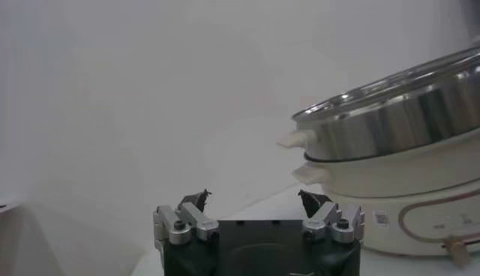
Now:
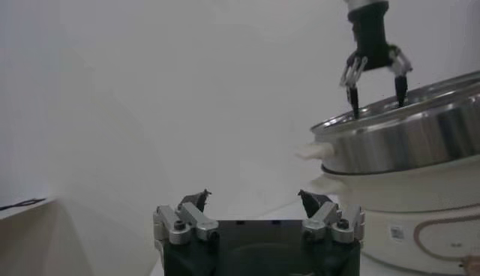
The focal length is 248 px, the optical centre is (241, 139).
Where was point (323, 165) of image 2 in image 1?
[306, 153]
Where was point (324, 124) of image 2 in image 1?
[305, 111]
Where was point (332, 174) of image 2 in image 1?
[315, 162]
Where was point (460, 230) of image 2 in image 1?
[443, 211]
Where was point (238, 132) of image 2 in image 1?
[218, 125]
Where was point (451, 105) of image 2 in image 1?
[430, 86]
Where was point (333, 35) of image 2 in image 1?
[310, 24]
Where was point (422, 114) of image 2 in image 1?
[403, 96]
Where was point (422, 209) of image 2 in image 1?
[406, 193]
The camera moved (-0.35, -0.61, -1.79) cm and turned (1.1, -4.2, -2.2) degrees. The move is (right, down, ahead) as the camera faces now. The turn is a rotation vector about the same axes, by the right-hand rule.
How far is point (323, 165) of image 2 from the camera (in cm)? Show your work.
In image 1: (306, 153)
Lens distortion: small
Without the rotation = (306, 153) rotated by (-1.1, 4.2, 2.2) degrees = (325, 161)
Parallax in y = 161 - 165 = -4 px, too small to triangulate
Depth ≈ 38.6 cm
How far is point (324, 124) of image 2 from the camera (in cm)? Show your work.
In image 1: (305, 111)
Lens distortion: small
Without the rotation = (305, 111) rotated by (-1.1, 4.2, 2.2) degrees = (326, 118)
Parallax in y = 118 - 124 = -6 px, too small to triangulate
Depth ≈ 47.7 cm
